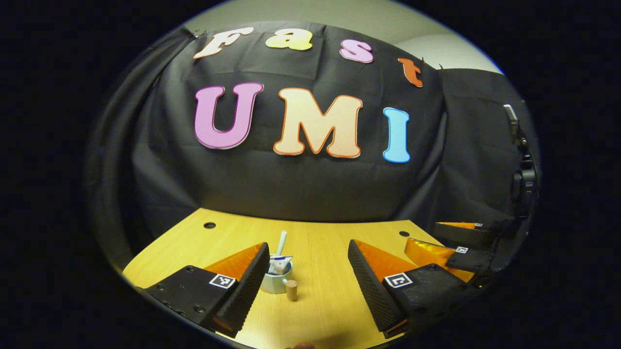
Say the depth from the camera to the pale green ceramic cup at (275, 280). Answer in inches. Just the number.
9.5
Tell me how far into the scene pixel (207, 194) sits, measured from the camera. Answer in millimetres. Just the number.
591
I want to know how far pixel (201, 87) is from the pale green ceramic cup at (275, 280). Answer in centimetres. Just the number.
84.0
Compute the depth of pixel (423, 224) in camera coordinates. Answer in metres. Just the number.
0.775
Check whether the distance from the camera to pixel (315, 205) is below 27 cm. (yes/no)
No.
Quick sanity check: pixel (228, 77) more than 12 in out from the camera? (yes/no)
Yes.
